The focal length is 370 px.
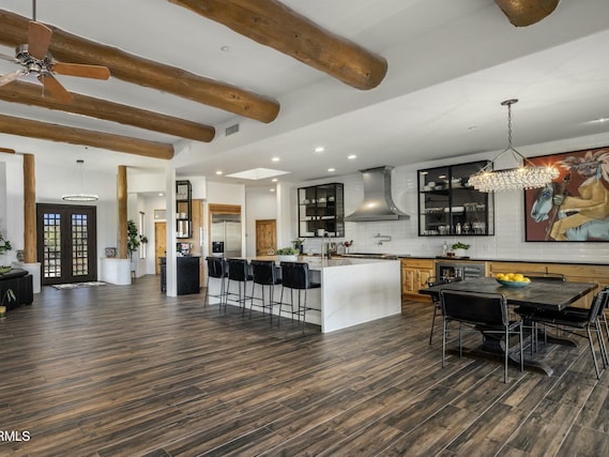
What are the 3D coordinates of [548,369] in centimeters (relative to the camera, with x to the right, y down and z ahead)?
(230, 133, 352)

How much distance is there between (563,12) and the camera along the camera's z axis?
2874 millimetres

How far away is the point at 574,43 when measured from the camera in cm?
288

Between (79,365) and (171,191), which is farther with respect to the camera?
(171,191)

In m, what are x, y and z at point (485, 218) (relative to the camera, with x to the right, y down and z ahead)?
(3.31, -0.18, 6.81)

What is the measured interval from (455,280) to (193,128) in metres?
4.83

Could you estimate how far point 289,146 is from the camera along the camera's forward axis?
5.86m

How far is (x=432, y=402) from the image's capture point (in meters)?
2.91

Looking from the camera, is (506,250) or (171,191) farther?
(171,191)

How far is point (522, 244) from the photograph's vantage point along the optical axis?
256 inches

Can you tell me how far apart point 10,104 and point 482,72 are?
6.26m

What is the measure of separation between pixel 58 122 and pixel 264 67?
425cm

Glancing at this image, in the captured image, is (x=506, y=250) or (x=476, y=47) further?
(x=506, y=250)

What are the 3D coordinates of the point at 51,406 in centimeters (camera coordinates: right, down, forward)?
(-198, 139, 283)

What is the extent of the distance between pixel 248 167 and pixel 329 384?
5.27m

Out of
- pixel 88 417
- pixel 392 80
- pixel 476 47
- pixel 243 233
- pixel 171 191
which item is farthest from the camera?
pixel 243 233

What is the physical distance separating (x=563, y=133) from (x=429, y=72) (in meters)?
3.26

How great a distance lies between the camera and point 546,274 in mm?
4828

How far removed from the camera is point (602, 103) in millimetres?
4236

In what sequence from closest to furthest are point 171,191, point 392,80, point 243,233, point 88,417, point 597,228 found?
point 88,417, point 392,80, point 597,228, point 171,191, point 243,233

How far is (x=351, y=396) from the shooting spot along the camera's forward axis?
302cm

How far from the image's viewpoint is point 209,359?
12.8 ft

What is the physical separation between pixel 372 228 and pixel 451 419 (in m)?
6.17
